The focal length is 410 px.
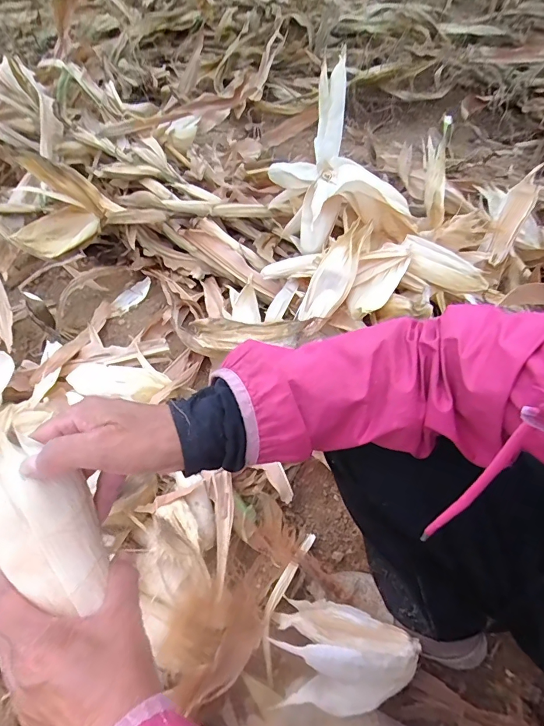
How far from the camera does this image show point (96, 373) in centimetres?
80.6

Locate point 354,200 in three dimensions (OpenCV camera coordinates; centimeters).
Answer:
(17.6, -34.7, 87.2)

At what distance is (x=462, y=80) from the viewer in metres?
1.592

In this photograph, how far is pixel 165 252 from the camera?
1.110m

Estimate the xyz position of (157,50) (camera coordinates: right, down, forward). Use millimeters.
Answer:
(-568, -1547, 2022)

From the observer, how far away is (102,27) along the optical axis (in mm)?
2124

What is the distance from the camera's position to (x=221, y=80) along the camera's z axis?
1872 mm

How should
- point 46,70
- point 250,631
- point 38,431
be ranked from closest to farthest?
1. point 38,431
2. point 250,631
3. point 46,70

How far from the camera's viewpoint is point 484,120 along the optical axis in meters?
1.552

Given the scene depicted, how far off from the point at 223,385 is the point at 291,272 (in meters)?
0.597

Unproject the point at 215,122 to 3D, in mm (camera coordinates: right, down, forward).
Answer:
(-215, -923, 1562)

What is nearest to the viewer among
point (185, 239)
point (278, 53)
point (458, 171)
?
point (185, 239)

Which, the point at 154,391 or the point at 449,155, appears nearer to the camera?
the point at 154,391

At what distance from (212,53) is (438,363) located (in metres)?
2.473

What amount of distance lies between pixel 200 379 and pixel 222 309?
0.164 metres

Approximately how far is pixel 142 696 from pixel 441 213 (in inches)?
39.00

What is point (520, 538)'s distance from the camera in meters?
0.328

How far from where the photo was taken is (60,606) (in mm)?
262

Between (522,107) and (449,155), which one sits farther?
(522,107)

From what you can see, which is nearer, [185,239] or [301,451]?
[301,451]

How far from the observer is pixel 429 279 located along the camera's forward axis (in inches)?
31.96

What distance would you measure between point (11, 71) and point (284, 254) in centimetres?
94.5

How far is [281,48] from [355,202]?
155.6 cm
